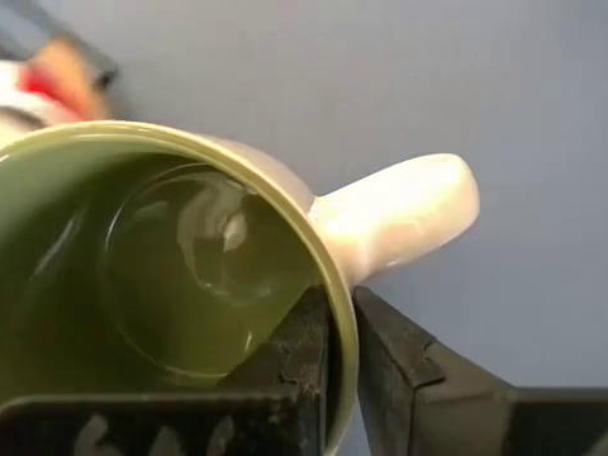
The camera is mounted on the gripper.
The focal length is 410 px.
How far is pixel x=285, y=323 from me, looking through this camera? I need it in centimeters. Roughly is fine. ~8 cm.
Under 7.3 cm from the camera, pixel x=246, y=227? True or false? False.
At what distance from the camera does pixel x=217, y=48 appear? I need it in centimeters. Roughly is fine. ~29 cm.
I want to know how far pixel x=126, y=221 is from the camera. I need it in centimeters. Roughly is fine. ~14 cm.
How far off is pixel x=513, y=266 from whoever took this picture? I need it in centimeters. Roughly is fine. ~18 cm.
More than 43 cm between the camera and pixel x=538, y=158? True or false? False.
